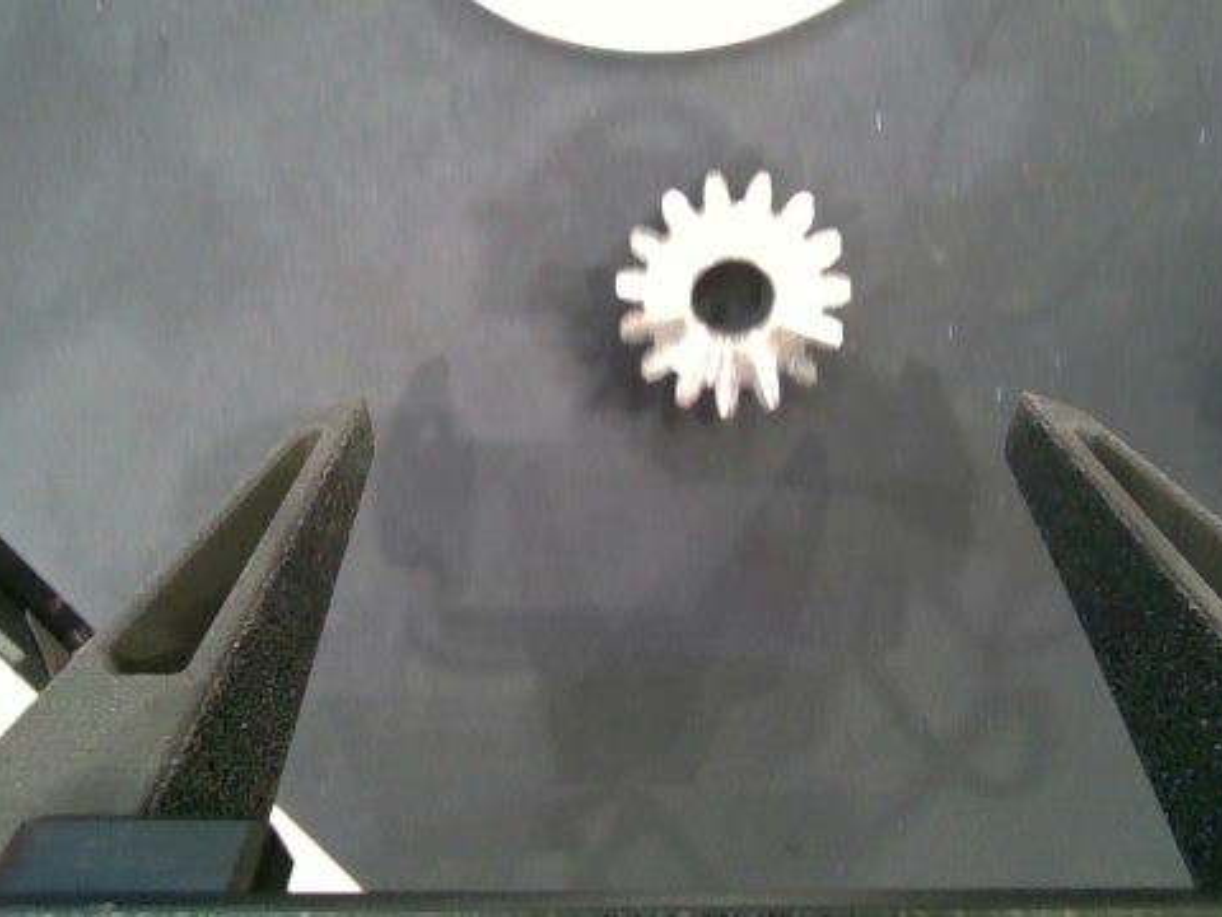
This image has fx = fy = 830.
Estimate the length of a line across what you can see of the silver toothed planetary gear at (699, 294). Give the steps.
Real size ~ 4.2 cm
Edges: (617, 294), (849, 294)
Apparent size = 849 - 617 = 232 px
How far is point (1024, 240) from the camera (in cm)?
16.5
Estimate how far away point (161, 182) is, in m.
0.172
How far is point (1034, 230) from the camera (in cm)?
16.4
